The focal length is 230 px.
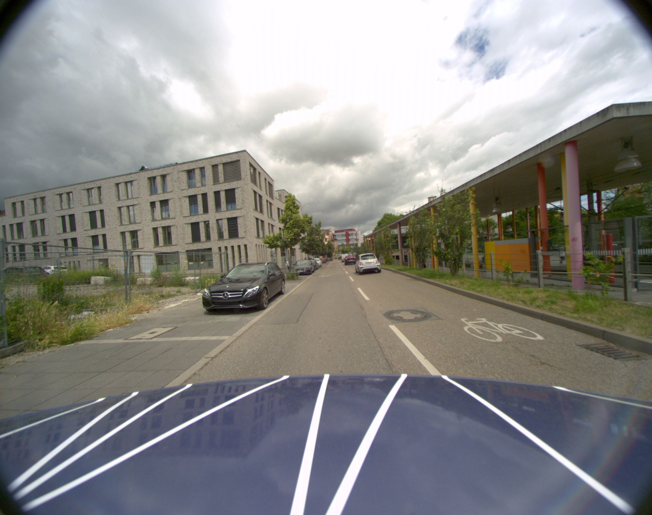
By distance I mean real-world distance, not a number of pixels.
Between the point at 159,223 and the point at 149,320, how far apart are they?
2879cm

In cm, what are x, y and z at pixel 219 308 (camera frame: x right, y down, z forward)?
(-297, 132, 630)

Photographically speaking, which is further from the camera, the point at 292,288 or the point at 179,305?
the point at 292,288

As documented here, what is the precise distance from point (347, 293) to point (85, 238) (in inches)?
1653

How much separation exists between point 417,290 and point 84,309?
456 inches

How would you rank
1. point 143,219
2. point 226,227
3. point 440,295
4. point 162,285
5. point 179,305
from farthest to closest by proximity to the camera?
1. point 143,219
2. point 226,227
3. point 162,285
4. point 179,305
5. point 440,295

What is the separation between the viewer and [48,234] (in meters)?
34.4

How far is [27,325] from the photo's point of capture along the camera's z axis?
4.42 m

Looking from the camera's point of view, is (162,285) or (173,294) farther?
(162,285)

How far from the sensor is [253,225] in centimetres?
2721

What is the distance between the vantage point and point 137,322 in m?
6.68

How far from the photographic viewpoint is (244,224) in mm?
26881

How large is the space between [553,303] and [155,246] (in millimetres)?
37412

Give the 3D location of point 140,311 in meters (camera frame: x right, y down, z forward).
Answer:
(-5.96, 1.63, 7.31)

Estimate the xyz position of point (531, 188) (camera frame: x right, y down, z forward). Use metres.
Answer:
(12.51, -4.40, 14.04)

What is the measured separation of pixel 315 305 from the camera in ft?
25.9

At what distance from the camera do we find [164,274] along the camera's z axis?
13905 millimetres

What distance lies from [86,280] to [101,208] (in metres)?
23.9

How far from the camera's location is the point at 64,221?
111 feet

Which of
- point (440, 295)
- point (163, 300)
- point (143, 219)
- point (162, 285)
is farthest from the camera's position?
point (143, 219)

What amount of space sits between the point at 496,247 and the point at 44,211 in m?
56.7

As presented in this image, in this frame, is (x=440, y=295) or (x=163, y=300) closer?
(x=440, y=295)

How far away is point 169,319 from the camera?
271 inches
